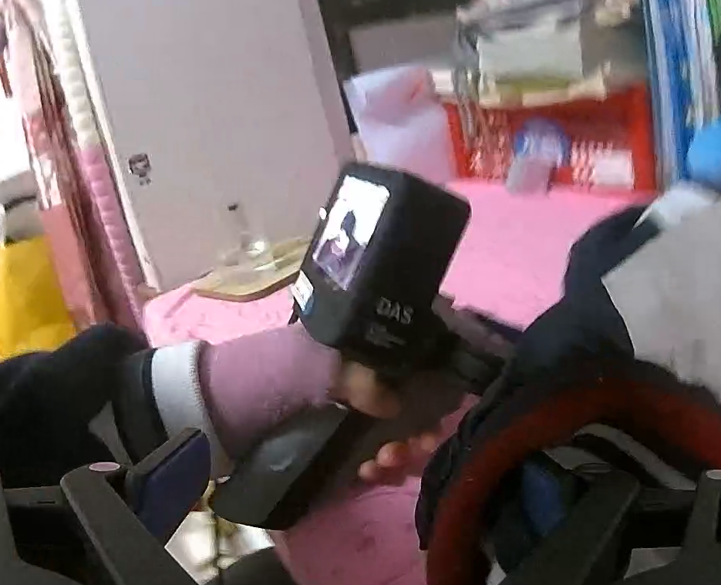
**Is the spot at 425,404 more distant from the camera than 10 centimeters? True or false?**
True

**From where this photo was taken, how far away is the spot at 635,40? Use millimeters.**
About 579 millimeters

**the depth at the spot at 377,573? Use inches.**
About 9 inches

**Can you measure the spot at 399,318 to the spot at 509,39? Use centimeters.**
About 59 centimeters

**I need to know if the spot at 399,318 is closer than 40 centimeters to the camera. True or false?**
True

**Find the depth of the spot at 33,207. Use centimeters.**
About 97 centimeters

